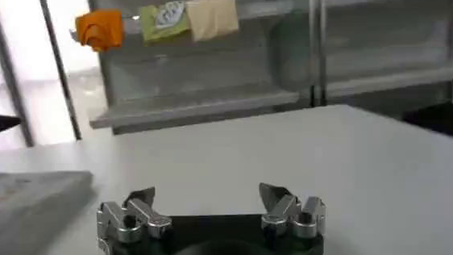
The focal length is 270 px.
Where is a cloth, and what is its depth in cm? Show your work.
Pixel: (212, 9)
Endpoints: (190, 22), (236, 11)
Size in the image = sqrt((236 - 190)^2 + (22 - 11)^2) = 47 px
True size ≈ 18.7 cm
Depth = focal length * true size / size in the image = 270 * 18.7 / 47 = 107.4 cm
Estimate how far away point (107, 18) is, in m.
1.042
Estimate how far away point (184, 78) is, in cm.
147.6
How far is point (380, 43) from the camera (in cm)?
143.2
